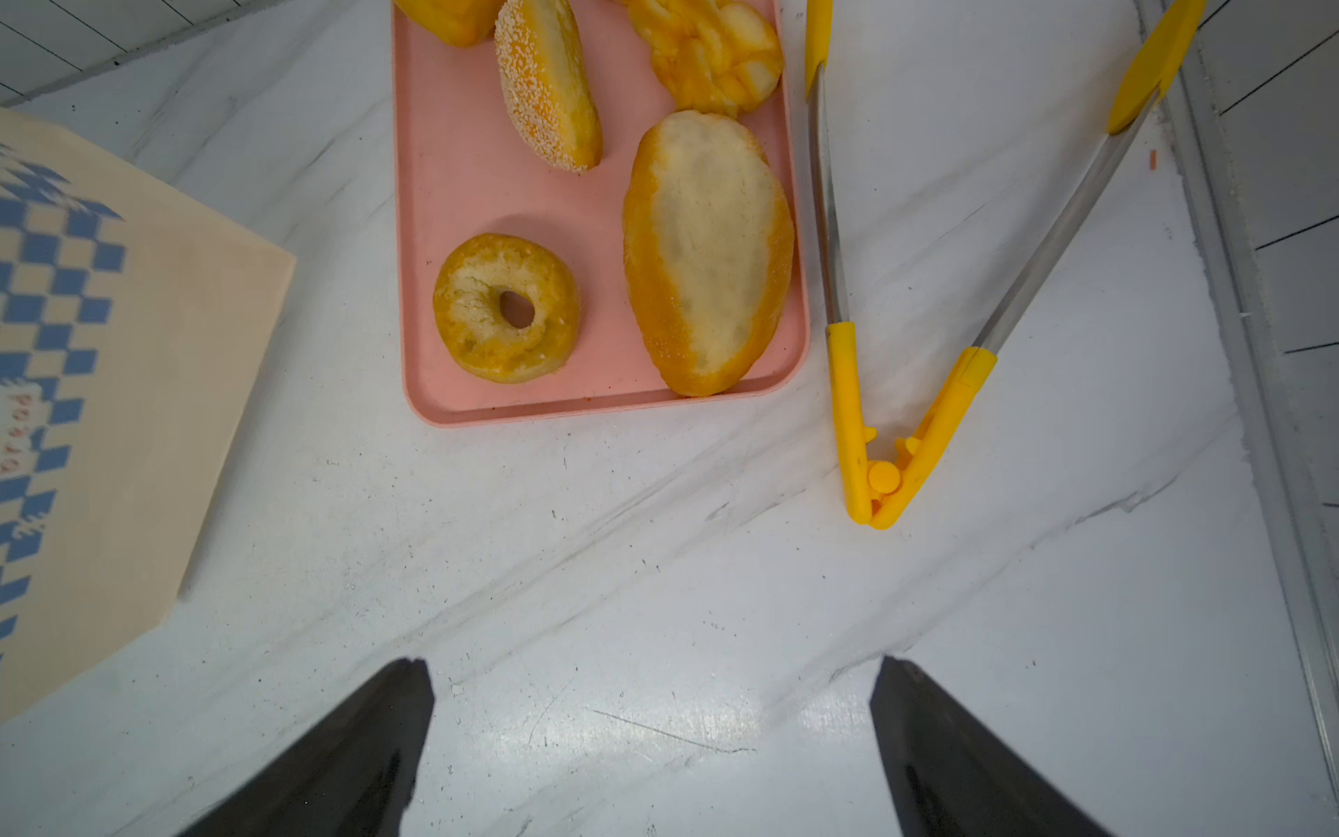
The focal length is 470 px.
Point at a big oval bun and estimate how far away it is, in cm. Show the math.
Position in the image: (706, 254)
Edges: (623, 253), (793, 253)
Span in pixels = 793 - 623 = 170 px
Real span ≈ 9.0 cm
Distance = focal length × real span / span in pixels = 470 × 9.0 / 170 = 24.9 cm
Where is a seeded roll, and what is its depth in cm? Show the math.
Position in the image: (546, 86)
Edges: (504, 96), (586, 77)
Span in pixels = √((586 - 504)² + (96 - 77)²) = 84 px
Real span ≈ 4.9 cm
Distance = focal length × real span / span in pixels = 470 × 4.9 / 84 = 27.4 cm
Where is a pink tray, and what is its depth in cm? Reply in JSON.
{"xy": [464, 217], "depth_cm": 33.1}
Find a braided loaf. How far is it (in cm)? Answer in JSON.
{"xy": [706, 54], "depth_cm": 28.0}
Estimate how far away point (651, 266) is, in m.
0.242
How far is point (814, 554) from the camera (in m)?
0.275
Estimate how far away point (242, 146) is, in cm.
37.9
